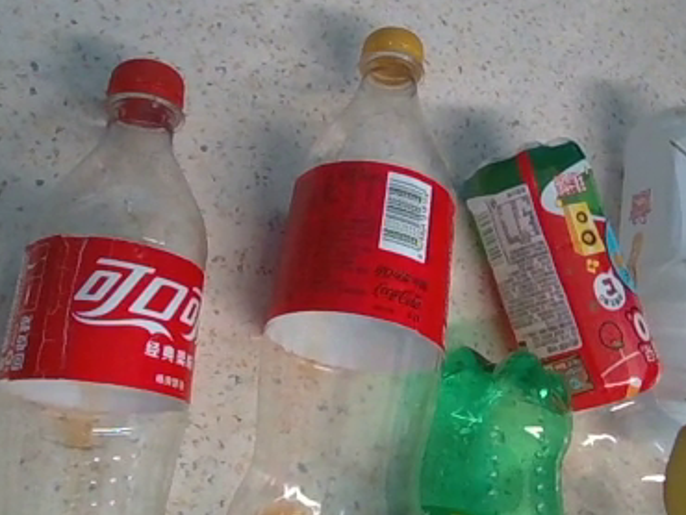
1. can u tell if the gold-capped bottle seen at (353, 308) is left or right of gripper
Right, no doubt.
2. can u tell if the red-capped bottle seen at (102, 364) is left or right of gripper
Left, no doubt.
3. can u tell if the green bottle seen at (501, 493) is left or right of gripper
Right, no doubt.
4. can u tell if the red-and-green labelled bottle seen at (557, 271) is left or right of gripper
Right, no doubt.
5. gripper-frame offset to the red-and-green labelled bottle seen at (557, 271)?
The gripper should go 11.1 cm to the right, 10.3 cm down and 20.4 cm forward.
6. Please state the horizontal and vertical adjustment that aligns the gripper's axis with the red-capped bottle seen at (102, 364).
The sideways and vertical offset from the gripper's axis to the red-capped bottle seen at (102, 364) is 6.0 cm to the left and 6.8 cm down.
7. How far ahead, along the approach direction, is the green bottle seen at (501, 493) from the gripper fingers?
Roughly 12.3 cm.
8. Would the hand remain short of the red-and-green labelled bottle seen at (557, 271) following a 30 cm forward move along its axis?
No
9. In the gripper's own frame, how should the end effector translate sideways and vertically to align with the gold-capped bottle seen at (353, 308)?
Aligning the claw with the gold-capped bottle seen at (353, 308) in gripper coordinates takes 1.6 cm to the right and 7.9 cm down.
